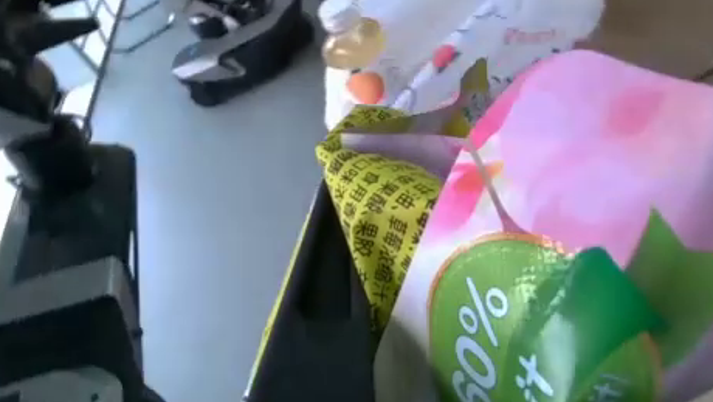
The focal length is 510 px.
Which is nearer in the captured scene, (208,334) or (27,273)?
(27,273)

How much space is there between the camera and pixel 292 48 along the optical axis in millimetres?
2117

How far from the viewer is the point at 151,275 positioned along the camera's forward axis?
1597mm

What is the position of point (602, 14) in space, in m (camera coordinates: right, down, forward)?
(0.303, -0.230, 0.622)

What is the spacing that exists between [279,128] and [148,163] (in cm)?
58.4

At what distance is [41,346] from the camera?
467 millimetres

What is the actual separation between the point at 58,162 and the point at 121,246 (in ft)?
0.419

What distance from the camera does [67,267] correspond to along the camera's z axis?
51.4 cm

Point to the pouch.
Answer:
(600,228)

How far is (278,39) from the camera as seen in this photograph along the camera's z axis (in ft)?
6.576

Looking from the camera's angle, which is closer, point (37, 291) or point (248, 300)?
point (37, 291)

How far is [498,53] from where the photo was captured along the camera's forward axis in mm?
531

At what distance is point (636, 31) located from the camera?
58.8 centimetres

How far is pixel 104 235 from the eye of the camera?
0.544 meters

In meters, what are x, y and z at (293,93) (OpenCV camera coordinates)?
(-0.251, -0.425, 2.004)

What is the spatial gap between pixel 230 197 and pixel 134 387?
4.252 ft

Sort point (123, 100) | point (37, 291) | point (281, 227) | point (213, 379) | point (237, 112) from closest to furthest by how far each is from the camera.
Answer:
point (37, 291)
point (213, 379)
point (281, 227)
point (237, 112)
point (123, 100)

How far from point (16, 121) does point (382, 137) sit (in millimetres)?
530
